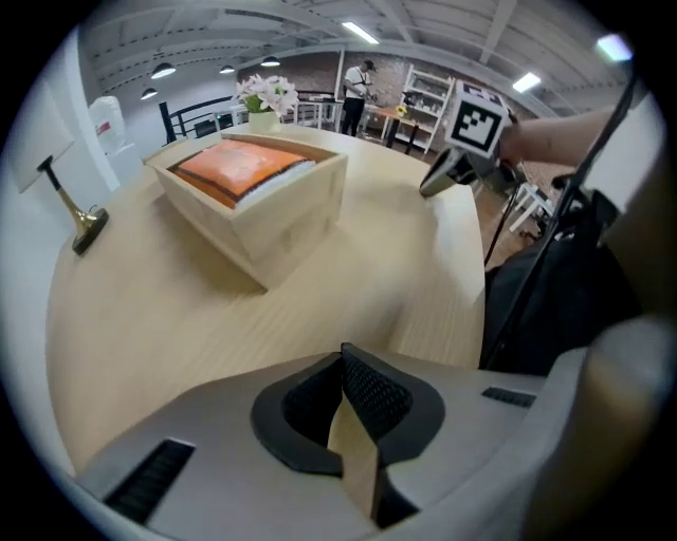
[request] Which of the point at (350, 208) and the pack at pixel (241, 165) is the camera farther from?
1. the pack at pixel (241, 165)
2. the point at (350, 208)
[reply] 2.
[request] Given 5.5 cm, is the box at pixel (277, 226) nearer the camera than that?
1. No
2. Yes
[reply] 1.
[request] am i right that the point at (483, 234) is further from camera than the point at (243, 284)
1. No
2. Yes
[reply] 2.
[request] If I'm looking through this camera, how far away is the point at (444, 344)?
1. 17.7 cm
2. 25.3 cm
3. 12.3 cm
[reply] 3.
